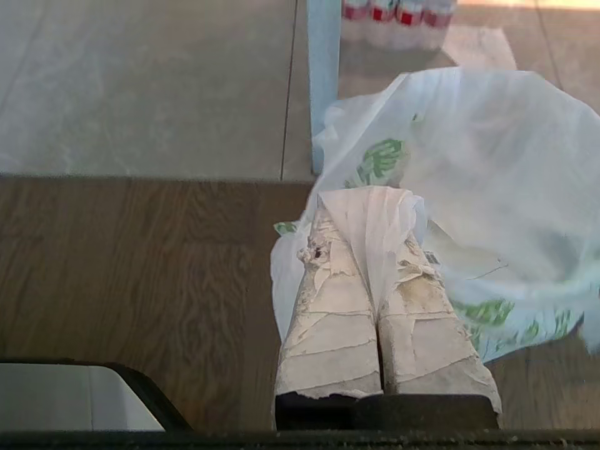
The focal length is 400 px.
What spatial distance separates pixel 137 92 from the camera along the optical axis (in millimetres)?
928

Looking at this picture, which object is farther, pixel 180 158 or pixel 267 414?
pixel 180 158

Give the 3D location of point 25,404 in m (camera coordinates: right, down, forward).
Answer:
(-0.273, 0.180, 0.419)

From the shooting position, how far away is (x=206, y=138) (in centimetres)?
86.5

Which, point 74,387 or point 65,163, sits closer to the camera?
point 74,387

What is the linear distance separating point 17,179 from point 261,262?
52.9 centimetres

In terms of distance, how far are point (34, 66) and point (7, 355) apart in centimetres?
65.8

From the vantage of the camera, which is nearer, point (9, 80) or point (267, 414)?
point (267, 414)

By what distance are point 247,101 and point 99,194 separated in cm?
36.1

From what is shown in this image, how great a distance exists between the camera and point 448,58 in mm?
950

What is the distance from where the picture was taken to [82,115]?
906mm

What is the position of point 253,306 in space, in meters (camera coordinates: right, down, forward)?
(-0.080, 0.142, 0.712)

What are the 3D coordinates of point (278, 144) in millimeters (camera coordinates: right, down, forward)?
(-44, -169, 851)

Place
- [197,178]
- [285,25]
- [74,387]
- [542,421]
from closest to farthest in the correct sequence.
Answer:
[74,387] < [542,421] < [197,178] < [285,25]

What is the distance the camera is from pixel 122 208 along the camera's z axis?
804 millimetres

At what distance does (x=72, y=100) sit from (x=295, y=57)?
50.8cm

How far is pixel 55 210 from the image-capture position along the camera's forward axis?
2.658ft

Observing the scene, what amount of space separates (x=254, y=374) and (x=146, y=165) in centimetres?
47.0

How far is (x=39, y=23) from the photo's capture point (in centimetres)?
103.8

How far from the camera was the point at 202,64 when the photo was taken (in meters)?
0.956

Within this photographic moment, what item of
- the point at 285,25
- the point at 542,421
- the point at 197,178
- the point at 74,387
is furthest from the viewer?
the point at 285,25

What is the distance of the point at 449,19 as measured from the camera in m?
0.877

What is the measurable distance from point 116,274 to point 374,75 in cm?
69.3
